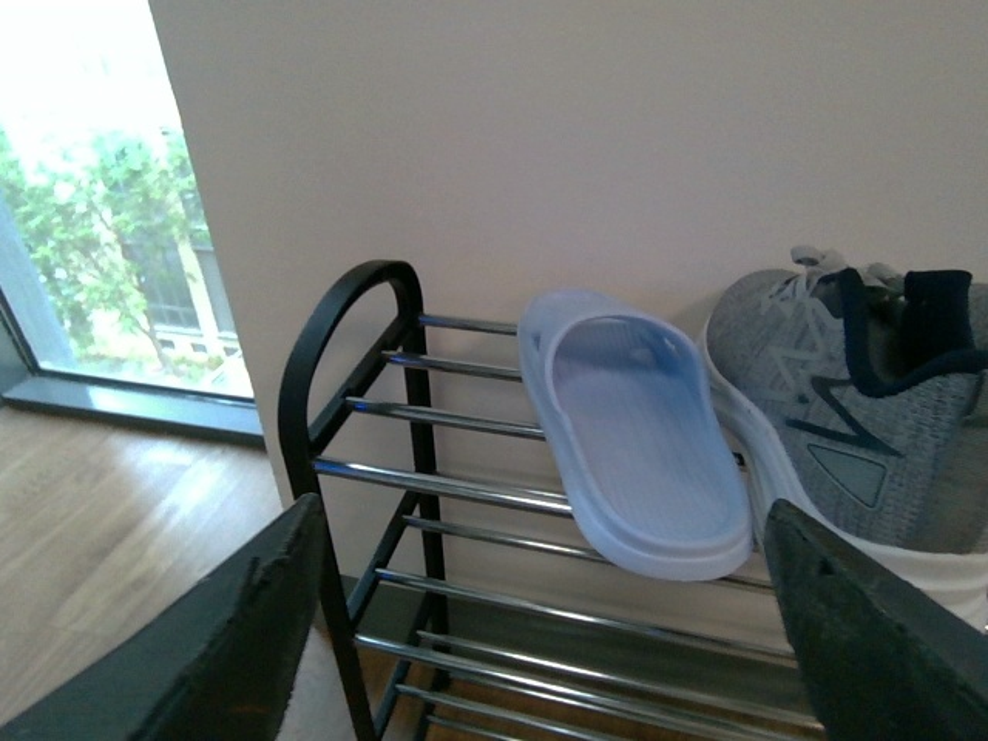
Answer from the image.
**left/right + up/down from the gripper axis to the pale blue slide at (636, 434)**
To center the pale blue slide at (636, 434) on the tool axis, the gripper moves 2.7 inches to the right and 4.9 inches down.

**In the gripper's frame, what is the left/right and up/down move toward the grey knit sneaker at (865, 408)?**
You'd move 5.2 inches to the right and 2.2 inches down.

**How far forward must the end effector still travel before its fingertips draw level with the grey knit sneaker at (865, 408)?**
Around 4.6 inches to go.

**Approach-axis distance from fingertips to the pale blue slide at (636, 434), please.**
7.8 inches forward.

